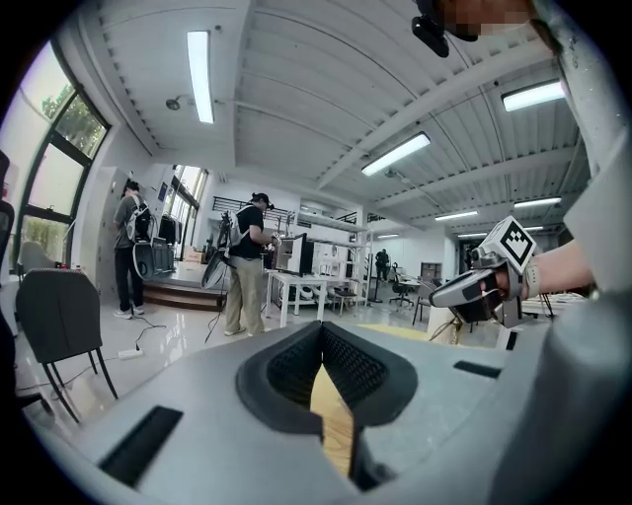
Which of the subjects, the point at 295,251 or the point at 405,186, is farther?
the point at 405,186

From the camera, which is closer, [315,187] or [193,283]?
[193,283]

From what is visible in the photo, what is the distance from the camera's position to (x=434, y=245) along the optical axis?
4.731m

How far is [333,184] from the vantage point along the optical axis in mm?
3516

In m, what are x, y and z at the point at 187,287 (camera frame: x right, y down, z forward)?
(-2.378, 0.697, 2.161)

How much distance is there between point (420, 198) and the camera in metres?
3.431

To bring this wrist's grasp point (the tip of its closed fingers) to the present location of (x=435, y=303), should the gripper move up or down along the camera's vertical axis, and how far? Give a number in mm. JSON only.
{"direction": "down", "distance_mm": 29}

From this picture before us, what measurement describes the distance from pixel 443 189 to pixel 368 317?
3134mm

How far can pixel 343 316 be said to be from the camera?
2506 millimetres

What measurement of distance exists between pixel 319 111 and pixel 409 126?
123.0 cm

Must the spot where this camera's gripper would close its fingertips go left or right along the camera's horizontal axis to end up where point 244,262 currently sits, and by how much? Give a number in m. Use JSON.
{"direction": "left", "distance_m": 0.738}

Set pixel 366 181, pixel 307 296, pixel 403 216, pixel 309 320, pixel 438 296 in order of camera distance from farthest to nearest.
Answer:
pixel 403 216, pixel 366 181, pixel 307 296, pixel 309 320, pixel 438 296

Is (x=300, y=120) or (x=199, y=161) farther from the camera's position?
(x=199, y=161)

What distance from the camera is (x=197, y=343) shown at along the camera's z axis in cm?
111.7

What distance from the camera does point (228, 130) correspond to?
176.7 cm

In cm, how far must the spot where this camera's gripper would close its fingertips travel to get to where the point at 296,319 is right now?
238.0

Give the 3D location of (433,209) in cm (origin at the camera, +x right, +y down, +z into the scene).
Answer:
(357.9, -124.1, 387.4)

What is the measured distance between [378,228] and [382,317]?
12.157 ft

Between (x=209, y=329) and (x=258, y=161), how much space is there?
10.095 feet

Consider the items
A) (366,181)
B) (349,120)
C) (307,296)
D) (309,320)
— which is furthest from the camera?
(366,181)

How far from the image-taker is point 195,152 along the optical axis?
7.056 ft

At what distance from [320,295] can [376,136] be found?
230.4cm

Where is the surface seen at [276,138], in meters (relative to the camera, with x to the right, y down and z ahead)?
(-0.685, -1.829, 2.072)

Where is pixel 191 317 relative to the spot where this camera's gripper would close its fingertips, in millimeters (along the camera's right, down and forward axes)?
(-1732, 873, 1455)

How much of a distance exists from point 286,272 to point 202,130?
8.846ft

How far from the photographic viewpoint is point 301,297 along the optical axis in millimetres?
2763

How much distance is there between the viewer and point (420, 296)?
214.6 cm
